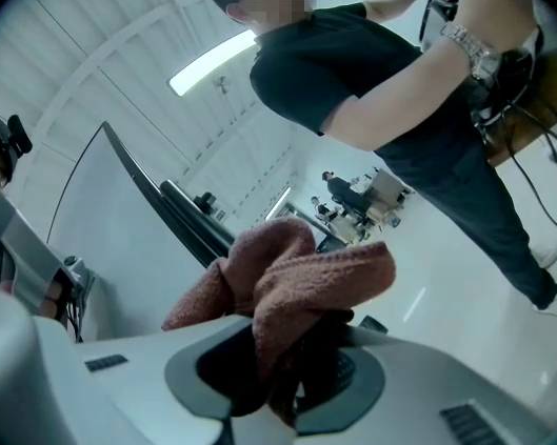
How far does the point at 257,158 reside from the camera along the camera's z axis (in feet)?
10.659

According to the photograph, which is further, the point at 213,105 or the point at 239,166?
the point at 239,166

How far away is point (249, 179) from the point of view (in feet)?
11.416

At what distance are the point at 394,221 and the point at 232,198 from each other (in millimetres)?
3210

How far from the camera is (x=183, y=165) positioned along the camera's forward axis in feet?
6.429

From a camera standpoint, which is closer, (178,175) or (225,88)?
(225,88)

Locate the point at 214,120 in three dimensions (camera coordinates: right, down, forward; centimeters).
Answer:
(-87.4, -141.6, 191.2)

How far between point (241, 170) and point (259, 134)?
2.611 ft

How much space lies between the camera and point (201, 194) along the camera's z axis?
2.552 m

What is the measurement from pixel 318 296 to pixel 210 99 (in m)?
2.417

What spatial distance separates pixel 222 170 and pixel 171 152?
1042 mm

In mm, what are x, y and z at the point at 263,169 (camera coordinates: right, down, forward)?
(-353, -1274, 3751)

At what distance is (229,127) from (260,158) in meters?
1.218

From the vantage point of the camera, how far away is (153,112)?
47.77 inches

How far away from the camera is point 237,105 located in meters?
2.045

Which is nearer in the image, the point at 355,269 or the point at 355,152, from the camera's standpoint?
the point at 355,269

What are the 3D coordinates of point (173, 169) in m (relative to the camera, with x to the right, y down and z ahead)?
(-1.395, -0.717, 1.851)

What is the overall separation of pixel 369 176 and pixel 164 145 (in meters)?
3.657

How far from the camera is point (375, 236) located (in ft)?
10.209

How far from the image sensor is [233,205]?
3.588m

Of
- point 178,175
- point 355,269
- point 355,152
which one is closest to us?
point 355,269

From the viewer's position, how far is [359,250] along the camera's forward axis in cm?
6.5

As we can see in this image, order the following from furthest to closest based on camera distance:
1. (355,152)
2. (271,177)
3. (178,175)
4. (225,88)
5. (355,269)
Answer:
1. (271,177)
2. (355,152)
3. (178,175)
4. (225,88)
5. (355,269)
